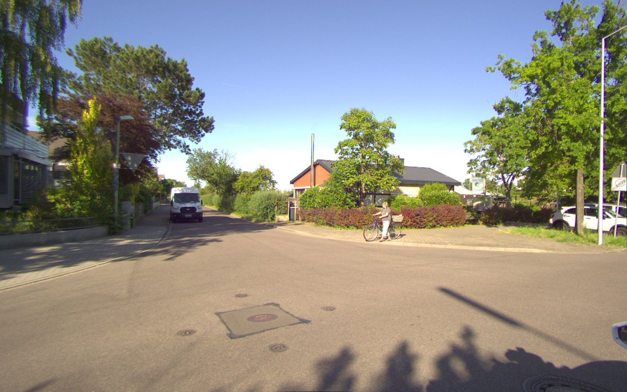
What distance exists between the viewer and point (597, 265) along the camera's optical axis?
8.55 meters

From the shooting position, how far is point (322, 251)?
9.58 m

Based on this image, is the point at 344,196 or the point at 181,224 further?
the point at 344,196

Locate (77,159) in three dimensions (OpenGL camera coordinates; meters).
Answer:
(-10.10, 1.57, -13.62)

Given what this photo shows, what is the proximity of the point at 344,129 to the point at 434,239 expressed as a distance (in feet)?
46.0

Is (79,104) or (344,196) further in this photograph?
(344,196)

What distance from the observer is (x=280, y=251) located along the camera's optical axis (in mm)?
9095

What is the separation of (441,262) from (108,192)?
12.6 m

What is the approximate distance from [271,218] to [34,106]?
16.6 metres

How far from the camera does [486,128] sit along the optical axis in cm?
1615

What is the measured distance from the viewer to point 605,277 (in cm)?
699

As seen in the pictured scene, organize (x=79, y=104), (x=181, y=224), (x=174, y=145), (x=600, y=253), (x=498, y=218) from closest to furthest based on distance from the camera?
(x=600, y=253)
(x=79, y=104)
(x=181, y=224)
(x=498, y=218)
(x=174, y=145)

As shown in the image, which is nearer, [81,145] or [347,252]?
[347,252]

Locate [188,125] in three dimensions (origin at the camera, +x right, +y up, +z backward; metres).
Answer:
(-11.76, 6.45, -29.72)

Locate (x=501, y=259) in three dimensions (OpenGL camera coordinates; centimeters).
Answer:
(517, -165, -895)

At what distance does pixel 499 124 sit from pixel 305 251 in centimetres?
1289

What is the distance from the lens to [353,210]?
57.2 ft

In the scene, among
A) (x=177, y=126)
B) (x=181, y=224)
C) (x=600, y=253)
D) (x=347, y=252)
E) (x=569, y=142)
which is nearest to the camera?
(x=347, y=252)

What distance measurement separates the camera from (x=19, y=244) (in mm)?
8915

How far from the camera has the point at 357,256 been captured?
8.68m

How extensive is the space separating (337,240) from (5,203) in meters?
14.0

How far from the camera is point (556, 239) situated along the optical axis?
13.9 metres

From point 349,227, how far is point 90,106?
1303 cm
